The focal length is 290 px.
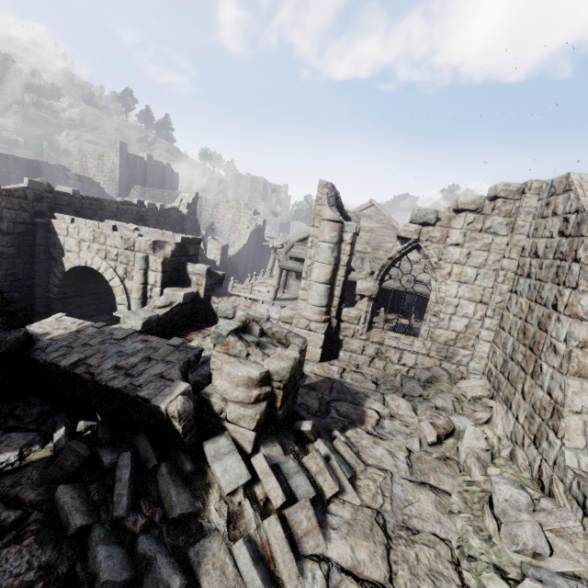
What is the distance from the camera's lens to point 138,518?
337cm

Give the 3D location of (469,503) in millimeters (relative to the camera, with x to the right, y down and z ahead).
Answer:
(2815, 3358, 4703)

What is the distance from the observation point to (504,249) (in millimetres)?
7945

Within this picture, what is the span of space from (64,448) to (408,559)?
478cm

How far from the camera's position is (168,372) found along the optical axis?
4.43 meters

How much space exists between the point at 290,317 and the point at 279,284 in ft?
20.7

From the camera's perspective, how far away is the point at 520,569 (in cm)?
370

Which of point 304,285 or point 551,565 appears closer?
point 551,565

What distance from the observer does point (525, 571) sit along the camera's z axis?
3.55 metres

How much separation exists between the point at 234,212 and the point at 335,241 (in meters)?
28.5

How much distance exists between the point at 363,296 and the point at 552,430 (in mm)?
5204

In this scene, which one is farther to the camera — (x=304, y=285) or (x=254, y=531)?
(x=304, y=285)

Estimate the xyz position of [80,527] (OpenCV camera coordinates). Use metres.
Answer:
(-2.38, 2.61, 3.28)

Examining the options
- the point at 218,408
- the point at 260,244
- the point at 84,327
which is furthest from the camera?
the point at 260,244

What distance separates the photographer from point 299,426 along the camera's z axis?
16.5 ft

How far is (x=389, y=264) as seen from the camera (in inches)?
348

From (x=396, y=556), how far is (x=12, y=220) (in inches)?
551

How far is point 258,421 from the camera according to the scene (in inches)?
164

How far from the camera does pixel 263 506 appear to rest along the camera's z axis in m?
3.82

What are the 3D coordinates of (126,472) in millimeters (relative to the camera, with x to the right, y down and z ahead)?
(-2073, 2209, 3635)

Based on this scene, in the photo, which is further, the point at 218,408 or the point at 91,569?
the point at 218,408

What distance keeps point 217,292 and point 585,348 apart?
32.6 feet

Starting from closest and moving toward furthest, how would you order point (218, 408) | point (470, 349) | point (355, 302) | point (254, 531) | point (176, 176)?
point (254, 531) < point (218, 408) < point (470, 349) < point (355, 302) < point (176, 176)
